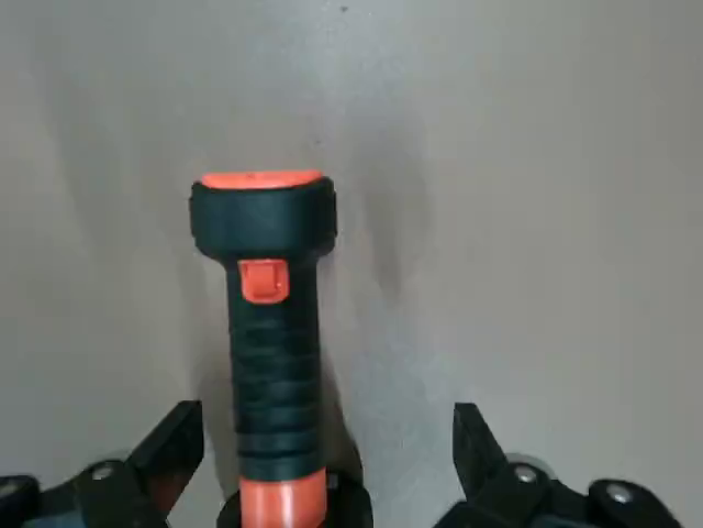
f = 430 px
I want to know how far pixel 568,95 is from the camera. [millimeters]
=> about 195 millimeters
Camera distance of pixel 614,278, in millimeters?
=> about 213 millimeters
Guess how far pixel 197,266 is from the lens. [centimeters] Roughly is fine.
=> about 20 centimeters
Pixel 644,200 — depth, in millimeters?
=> about 206 millimeters
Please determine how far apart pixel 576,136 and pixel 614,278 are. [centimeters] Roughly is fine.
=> about 7 centimeters
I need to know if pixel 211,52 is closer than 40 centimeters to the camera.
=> yes
